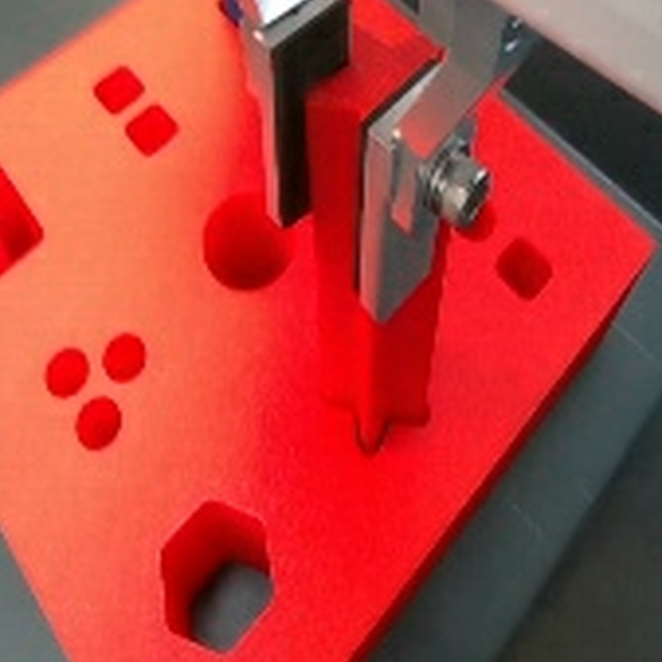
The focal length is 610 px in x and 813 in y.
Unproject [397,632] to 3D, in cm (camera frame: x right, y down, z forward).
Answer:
(2.5, 8.5, 22.8)

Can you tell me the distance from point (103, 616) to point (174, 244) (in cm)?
10.5

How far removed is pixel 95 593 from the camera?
0.18m

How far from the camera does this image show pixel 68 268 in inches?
8.98

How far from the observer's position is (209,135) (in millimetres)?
257

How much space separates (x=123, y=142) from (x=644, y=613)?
233 mm

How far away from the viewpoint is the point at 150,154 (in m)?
0.27

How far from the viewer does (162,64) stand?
27.2 cm

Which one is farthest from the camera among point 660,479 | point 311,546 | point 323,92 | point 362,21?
point 362,21

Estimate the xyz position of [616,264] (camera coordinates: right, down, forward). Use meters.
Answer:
(0.109, -0.019, 0.236)

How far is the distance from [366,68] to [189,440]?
11.0 centimetres

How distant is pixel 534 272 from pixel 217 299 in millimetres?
124

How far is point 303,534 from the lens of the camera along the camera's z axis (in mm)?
190

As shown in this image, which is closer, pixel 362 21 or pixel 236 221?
pixel 236 221

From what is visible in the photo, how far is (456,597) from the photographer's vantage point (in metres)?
0.23

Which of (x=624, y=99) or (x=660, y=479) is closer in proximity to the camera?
(x=660, y=479)

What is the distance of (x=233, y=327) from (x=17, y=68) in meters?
0.22

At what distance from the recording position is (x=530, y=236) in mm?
240

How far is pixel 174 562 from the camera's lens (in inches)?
7.71

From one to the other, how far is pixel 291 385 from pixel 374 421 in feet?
0.11

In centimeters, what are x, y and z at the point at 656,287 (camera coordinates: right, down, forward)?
(15.6, -1.5, 29.6)

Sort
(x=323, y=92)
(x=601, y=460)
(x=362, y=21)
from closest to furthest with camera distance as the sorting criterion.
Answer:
(x=323, y=92) < (x=601, y=460) < (x=362, y=21)

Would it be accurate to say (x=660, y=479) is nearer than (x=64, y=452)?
No
